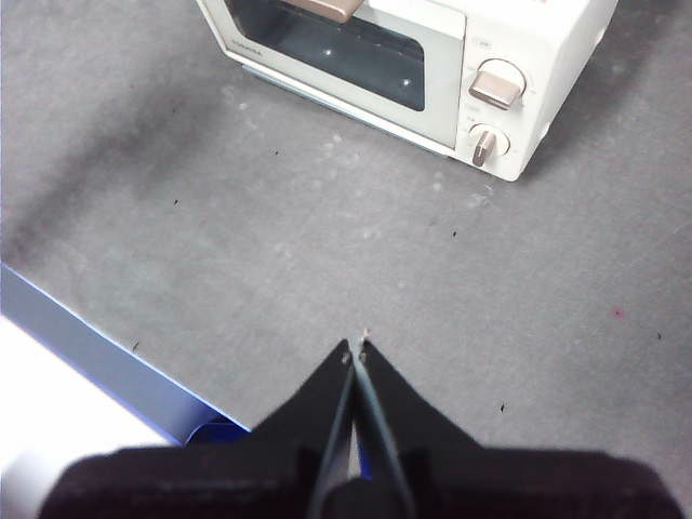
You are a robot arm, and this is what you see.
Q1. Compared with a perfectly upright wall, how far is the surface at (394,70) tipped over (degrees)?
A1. 18

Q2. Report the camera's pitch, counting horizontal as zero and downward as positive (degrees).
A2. 67

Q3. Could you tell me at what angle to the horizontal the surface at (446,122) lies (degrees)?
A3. 88

